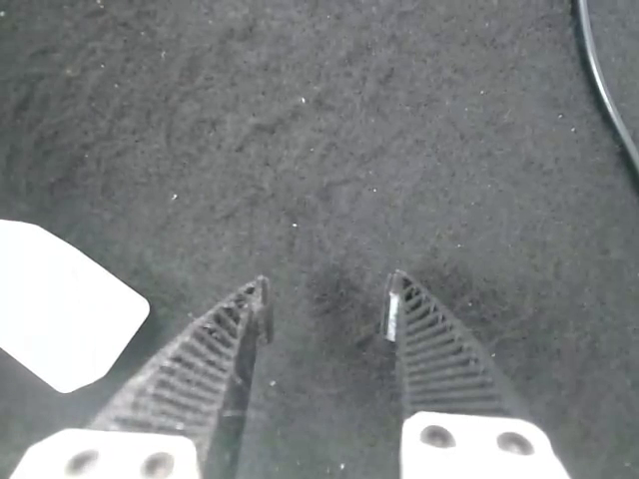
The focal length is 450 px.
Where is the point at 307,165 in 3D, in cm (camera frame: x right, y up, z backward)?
(-0.2, 2.2, -14.6)

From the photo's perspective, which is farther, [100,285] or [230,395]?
[100,285]

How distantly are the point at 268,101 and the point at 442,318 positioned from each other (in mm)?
87

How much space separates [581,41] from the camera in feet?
0.48

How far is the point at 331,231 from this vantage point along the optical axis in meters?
0.14

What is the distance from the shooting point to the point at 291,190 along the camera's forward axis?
0.477ft

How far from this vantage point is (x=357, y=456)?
0.460 ft

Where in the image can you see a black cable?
(604, 90)

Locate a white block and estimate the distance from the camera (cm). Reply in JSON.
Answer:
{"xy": [60, 319], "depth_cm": 14.2}

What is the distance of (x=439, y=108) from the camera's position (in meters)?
0.14

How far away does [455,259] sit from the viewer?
14.3cm

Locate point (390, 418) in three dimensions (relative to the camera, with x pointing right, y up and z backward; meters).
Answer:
(0.024, -0.057, -0.141)

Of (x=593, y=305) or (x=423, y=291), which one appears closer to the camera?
(x=423, y=291)

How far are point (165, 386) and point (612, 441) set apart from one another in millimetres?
135

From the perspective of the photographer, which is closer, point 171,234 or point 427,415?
point 427,415

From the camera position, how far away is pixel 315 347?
143 millimetres

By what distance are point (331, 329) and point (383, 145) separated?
0.200 feet

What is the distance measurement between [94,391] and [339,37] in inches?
5.41

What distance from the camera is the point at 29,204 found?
14.7cm
